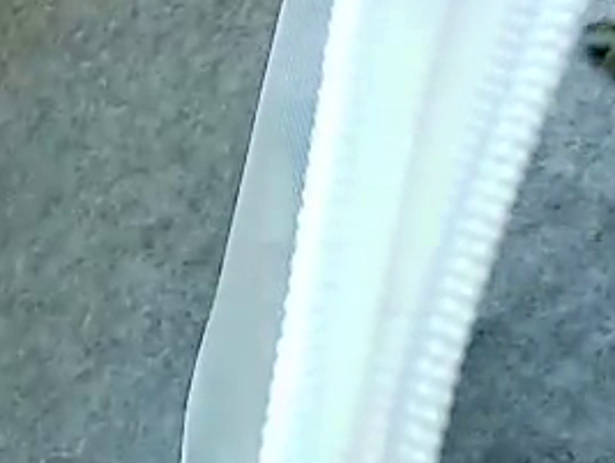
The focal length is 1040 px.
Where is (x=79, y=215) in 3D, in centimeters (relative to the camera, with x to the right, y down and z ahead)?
(-7.3, -0.5, 34.2)

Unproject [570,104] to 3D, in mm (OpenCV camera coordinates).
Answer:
(71, -34, 283)

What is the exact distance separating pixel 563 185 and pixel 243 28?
0.13m

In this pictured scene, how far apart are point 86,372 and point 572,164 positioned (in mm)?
153

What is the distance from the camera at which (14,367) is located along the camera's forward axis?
1.064 feet

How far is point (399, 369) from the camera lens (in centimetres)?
9.1

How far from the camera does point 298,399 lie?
9.1 cm

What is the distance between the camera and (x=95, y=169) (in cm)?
34.7

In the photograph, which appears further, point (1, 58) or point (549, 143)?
point (1, 58)

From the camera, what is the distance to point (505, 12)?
0.09m

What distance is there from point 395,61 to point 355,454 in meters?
0.04

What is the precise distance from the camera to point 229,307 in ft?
0.96

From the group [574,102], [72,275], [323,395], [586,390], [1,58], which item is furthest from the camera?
[1,58]

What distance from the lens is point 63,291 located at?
33.0 centimetres

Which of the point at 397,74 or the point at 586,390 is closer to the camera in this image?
the point at 397,74

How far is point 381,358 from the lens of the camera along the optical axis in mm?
91

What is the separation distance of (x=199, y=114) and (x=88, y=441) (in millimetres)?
109

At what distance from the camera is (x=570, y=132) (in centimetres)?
27.9

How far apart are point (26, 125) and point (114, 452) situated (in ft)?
0.43

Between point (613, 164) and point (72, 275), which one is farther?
point (72, 275)

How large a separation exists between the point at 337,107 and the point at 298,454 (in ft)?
0.10

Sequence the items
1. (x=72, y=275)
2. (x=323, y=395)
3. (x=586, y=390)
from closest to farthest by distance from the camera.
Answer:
(x=323, y=395) < (x=586, y=390) < (x=72, y=275)

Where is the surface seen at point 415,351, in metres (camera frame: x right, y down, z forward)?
(0.010, 0.011, 0.092)
